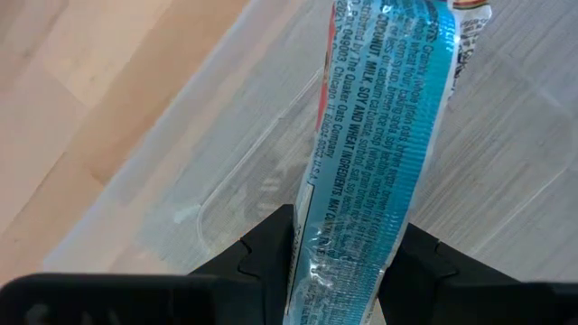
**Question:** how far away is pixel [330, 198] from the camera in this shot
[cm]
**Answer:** ~6.8 cm.

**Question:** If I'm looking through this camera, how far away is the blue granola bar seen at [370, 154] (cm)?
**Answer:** ~6.4 cm.

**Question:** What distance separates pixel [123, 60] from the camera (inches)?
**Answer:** ~6.2 in.

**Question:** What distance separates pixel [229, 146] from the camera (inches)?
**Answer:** ~6.0 in.

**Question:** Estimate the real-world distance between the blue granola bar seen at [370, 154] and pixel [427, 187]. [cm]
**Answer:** ~9.6 cm.

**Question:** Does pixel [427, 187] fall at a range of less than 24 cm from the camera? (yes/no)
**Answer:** Yes.

